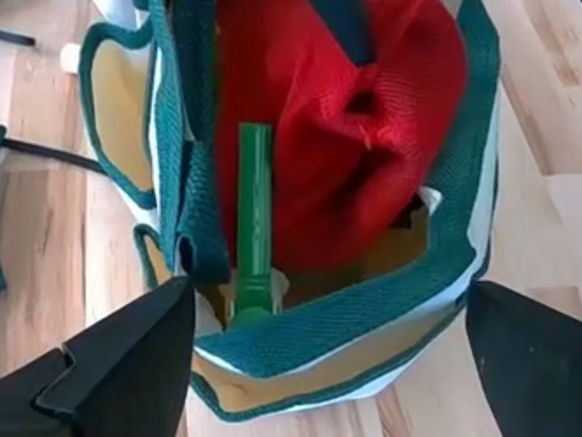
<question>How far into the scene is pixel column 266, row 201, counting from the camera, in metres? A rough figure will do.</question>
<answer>It's roughly 0.17 metres from the lens.</answer>
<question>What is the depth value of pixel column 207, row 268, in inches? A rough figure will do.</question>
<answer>Approximately 6 inches.</answer>
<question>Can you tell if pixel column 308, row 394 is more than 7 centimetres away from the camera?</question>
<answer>Yes.</answer>
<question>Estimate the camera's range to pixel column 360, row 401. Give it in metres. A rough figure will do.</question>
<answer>About 0.27 metres from the camera.</answer>
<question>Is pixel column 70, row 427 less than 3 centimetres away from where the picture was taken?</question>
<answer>No.</answer>
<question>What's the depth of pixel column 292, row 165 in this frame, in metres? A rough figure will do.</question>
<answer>Close to 0.17 metres.</answer>
